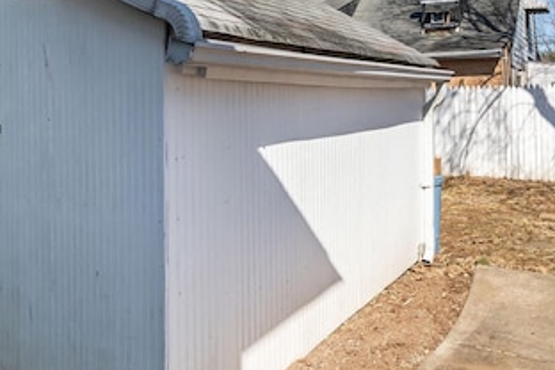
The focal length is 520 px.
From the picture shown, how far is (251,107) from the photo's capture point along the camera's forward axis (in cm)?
314

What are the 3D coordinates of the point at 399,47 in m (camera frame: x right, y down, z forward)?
(1.36, -1.54, 5.56)

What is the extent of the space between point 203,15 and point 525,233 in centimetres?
564

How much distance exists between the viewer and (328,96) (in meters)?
3.91

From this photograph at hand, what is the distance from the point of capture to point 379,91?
473cm

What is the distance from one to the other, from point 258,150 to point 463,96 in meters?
8.96

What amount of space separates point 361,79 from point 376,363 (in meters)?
2.14

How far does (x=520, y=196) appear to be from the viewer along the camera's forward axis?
8936 mm

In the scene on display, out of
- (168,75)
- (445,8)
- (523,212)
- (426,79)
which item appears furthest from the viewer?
(445,8)

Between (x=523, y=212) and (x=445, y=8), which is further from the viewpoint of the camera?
(x=445, y=8)

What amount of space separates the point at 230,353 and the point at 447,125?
9.26 m

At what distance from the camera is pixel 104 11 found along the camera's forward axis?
9.01 ft

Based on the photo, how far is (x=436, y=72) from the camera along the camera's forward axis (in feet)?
17.9

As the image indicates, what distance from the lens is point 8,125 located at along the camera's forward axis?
340 cm

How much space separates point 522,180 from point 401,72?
23.7 ft

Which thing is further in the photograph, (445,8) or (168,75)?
(445,8)

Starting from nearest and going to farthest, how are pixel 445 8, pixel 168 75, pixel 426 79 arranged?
pixel 168 75
pixel 426 79
pixel 445 8

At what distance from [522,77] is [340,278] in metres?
15.9

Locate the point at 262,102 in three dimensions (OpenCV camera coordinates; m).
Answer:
(-0.08, -0.52, 3.21)

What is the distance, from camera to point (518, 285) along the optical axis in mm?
4941

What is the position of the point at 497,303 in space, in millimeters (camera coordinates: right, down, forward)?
(1970, 1048, 4577)

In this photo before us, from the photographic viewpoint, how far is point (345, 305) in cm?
446
